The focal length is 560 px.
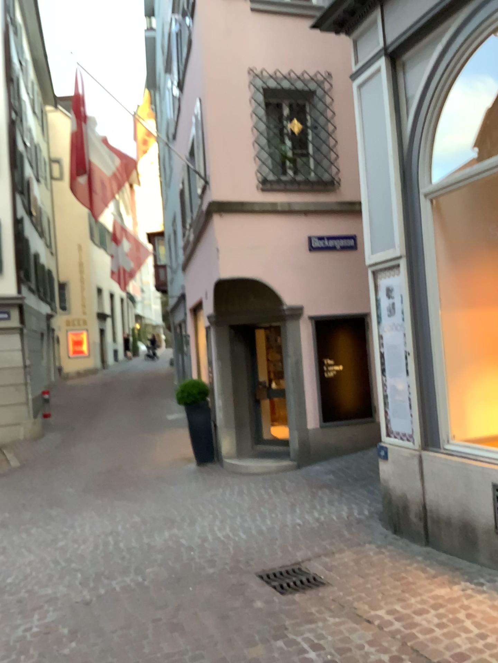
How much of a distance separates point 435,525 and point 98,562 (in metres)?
2.84

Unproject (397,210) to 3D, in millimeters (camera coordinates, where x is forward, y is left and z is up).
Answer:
(4812, -1289, 992)

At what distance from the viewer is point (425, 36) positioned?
4371 mm

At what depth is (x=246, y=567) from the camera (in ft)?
14.4

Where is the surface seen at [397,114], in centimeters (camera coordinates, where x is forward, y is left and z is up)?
(488, -131, 185)

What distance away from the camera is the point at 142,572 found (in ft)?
14.7

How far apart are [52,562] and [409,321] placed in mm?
3769

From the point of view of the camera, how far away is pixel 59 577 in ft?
15.0

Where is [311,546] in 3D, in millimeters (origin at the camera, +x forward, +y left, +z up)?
(4750, -541, -1900)

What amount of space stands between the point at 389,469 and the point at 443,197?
7.67 ft

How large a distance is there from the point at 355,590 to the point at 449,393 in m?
1.70

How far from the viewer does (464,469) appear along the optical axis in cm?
408

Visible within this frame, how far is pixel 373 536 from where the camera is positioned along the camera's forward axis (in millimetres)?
4855

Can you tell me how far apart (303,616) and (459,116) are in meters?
3.87

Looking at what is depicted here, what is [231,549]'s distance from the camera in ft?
15.8

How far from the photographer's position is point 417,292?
4570mm

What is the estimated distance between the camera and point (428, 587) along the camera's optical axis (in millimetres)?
3707
